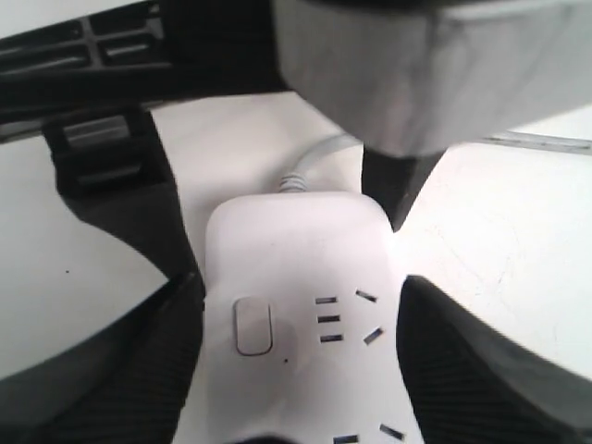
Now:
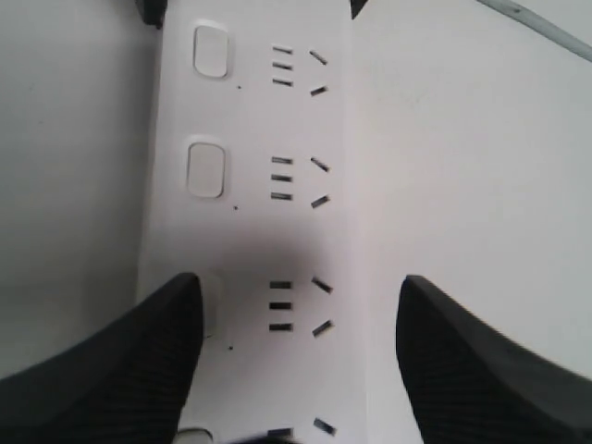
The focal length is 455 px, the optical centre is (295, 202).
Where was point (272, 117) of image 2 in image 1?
[327, 383]
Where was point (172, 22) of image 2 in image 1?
[212, 306]
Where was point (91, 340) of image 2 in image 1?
on the gripper
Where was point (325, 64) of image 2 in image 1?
[374, 301]
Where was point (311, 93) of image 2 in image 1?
[365, 341]
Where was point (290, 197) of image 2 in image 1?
out of view
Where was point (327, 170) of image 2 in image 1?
[403, 435]
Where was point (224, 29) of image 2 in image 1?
[263, 296]
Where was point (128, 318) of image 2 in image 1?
on the gripper
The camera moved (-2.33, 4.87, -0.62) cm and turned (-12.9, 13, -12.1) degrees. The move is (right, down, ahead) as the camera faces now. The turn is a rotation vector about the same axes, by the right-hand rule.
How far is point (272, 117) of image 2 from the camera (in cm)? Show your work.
Match in image 1: (327, 383)
Lens distortion: small
Without the rotation = (327, 383) rotated by (12.9, -13, 12.1) degrees = (198, 267)
Parallax in y = 267 - 117 = 150 px
Pixels from centre = 267 - 202 = 65 px
Depth = (focal length * move down - pixels from centre * move ahead) / parallax = (455 * 4.87 - 65 * (-0.62)) / 150 = (2215.85 - (-40.3)) / 150 = 2256.15 / 150 = 15.0 cm
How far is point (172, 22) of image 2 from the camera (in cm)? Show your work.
Match in image 1: (212, 306)
Lens distortion: small
Without the rotation = (212, 306) rotated by (12.9, -13, 12.1) degrees = (92, 174)
Parallax in y = 174 - 22 = 152 px
Pixels from centre = 174 - 202 = -28 px
Depth = (focal length * move down - pixels from centre * move ahead) / parallax = (455 * 4.87 - (-28) * (-0.62)) / 152 = (2215.85 - 17.36) / 152 = 2198.49 / 152 = 14.5 cm
